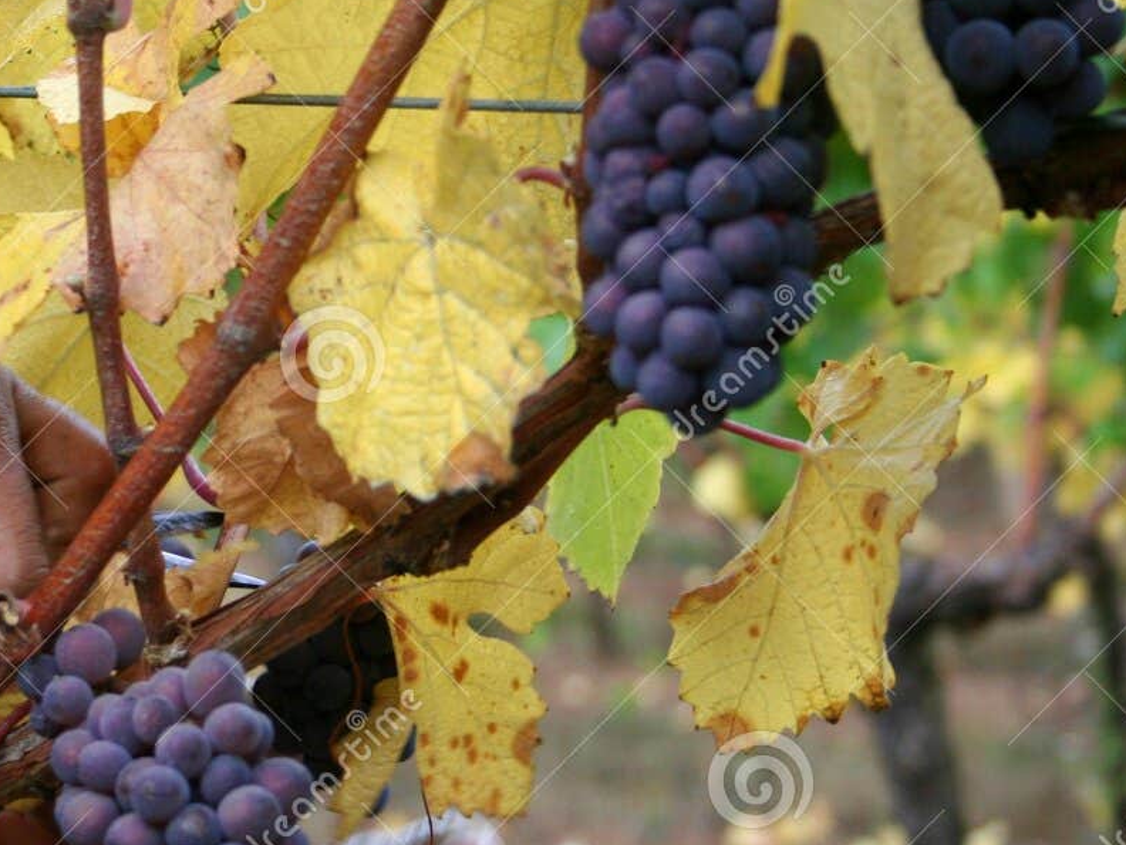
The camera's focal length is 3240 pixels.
Q1. What's the grasp width for the yellow grape leaf at 431,313?
A1. 71 mm

